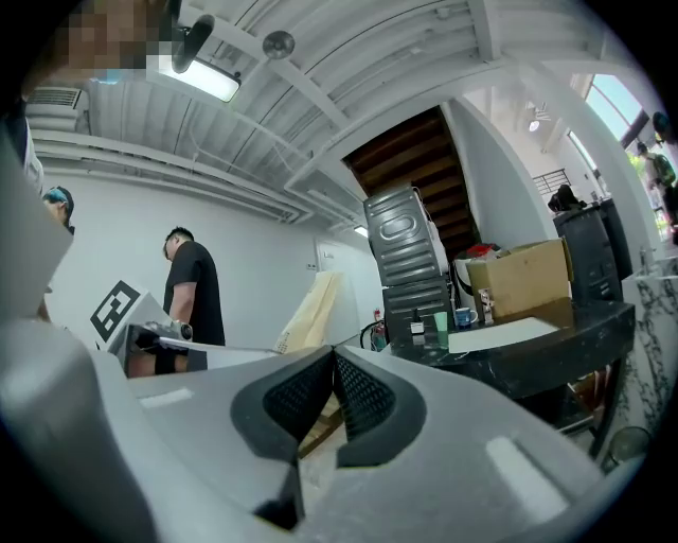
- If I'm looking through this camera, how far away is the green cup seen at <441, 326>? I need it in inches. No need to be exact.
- 28 in
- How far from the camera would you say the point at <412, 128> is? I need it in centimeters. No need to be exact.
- 130 cm
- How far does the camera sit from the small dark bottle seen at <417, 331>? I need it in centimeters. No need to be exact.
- 78 cm
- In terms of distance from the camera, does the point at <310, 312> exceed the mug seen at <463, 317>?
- no
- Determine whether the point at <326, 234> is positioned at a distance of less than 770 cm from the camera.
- yes
